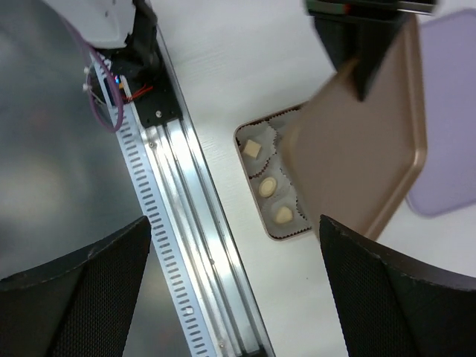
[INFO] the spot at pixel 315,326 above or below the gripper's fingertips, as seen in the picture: below
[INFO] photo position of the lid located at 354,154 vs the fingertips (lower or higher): higher
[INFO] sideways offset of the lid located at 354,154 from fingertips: 0.108 metres to the right
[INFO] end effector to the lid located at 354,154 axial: 0.103 metres
